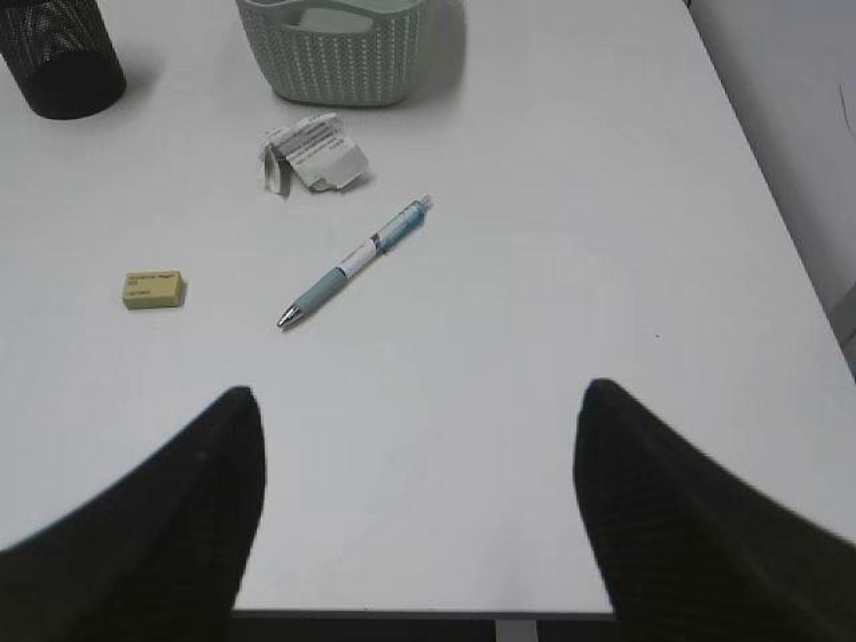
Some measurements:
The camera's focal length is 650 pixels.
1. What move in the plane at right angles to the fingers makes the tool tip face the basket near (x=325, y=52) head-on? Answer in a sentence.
64 millimetres to the left and 37 millimetres up should do it.
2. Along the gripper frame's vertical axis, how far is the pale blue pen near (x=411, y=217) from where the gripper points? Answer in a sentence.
The gripper's vertical error to the pale blue pen near (x=411, y=217), expressed in its own frame, is 63 millimetres down.
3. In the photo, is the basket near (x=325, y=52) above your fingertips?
Yes.
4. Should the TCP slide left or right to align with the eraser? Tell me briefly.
Left, judging by the image.
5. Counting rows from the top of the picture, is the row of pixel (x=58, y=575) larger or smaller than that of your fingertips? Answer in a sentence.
The row number is larger for pixel (x=58, y=575).
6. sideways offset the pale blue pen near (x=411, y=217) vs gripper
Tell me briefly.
Roughly 3 millimetres to the left.
